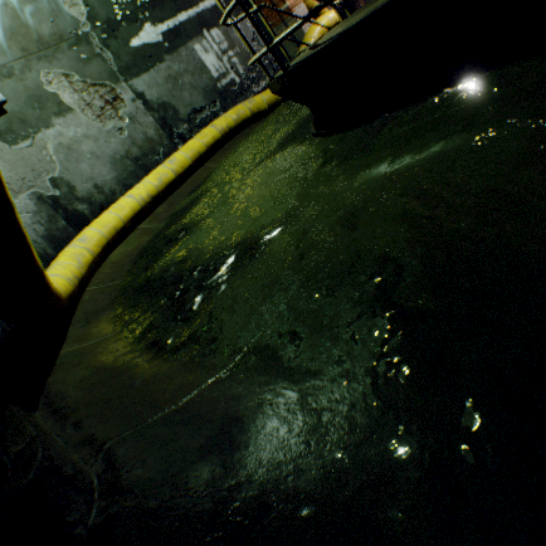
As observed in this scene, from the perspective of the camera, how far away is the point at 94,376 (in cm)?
255

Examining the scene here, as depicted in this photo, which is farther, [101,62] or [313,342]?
[101,62]

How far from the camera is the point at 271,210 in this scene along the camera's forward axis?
4090mm

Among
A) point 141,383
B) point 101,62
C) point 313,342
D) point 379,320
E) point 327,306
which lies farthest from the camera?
point 101,62

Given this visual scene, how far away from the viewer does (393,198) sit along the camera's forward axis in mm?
2681

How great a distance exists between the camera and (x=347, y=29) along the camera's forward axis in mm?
3032

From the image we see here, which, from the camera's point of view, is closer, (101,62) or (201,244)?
(201,244)

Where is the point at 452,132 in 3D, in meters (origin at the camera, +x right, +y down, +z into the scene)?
(1.32, -1.04, 2.87)

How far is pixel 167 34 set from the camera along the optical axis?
293 inches

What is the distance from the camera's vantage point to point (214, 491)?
4.18 feet

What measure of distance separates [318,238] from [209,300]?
2.99 feet

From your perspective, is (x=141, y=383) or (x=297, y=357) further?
(x=141, y=383)

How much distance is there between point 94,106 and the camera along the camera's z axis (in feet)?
20.9

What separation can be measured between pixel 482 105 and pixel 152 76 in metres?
6.32

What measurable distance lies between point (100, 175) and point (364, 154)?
4.47 m

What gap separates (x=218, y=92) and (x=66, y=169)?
12.5 feet

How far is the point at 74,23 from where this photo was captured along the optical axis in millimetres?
6137

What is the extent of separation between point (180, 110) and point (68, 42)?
212 cm

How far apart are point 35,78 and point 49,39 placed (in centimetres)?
74

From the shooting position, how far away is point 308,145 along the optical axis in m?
4.65

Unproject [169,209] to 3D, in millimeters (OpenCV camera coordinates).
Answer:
(-1658, -1038, 6376)

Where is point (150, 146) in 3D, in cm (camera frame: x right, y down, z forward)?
(-219, -228, 700)

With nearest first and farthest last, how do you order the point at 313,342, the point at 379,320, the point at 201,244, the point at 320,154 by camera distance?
the point at 379,320
the point at 313,342
the point at 320,154
the point at 201,244
